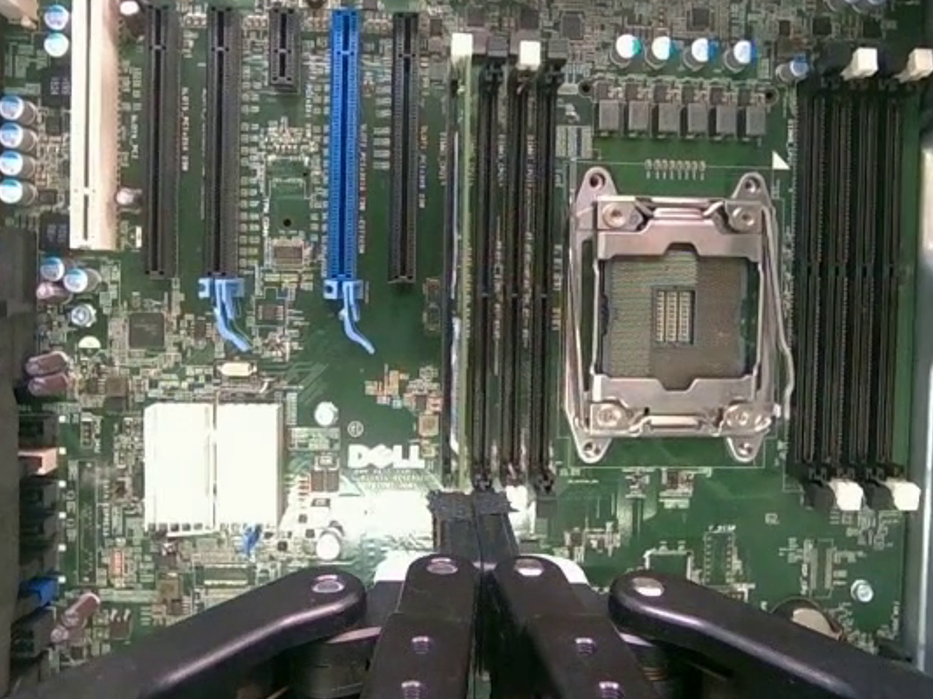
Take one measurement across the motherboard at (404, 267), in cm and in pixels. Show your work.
Real size ≈ 30.5 cm
Endpoints: (41, 275), (912, 256)
Size in the image = √((912 − 41)² + (275 − 256)²) = 871 px
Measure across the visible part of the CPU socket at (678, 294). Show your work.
Real size ≈ 8.4 cm
Endpoints: (678, 198), (678, 437)
Size in the image = 437 − 198 = 239 px
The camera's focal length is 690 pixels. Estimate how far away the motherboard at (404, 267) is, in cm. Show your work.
Distance from the camera = focal length × real size ÷ size in the image = 690 × 30.5 ÷ 871 = 24.2 cm
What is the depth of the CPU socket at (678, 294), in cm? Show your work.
Distance from the camera = focal length × real size ÷ size in the image = 690 × 8.4 ÷ 239 = 24.3 cm
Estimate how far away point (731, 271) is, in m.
0.24
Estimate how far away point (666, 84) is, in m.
0.24
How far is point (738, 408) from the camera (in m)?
0.24
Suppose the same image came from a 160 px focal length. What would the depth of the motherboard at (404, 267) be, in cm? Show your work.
Distance from the camera = focal length × real size ÷ size in the image = 160 × 30.5 ÷ 871 = 5.6 cm
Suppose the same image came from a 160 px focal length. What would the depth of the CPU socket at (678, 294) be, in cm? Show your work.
Distance from the camera = focal length × real size ÷ size in the image = 160 × 8.4 ÷ 239 = 5.6 cm
